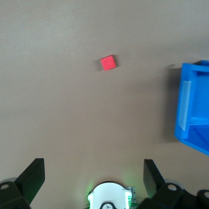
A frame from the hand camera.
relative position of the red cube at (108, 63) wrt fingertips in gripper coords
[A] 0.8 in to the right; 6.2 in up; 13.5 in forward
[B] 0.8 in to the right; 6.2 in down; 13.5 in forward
A
